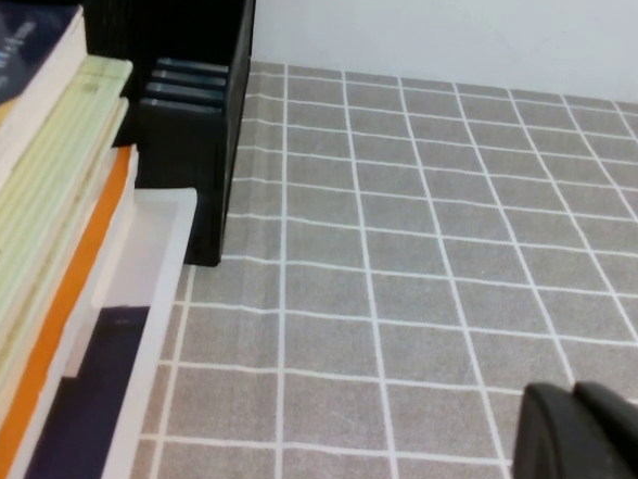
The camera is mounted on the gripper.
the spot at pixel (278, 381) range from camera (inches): 11.9
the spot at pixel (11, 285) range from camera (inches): 6.5
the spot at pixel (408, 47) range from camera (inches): 22.7
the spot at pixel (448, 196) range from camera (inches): 17.9
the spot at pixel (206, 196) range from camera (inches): 13.0
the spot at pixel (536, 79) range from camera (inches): 23.4
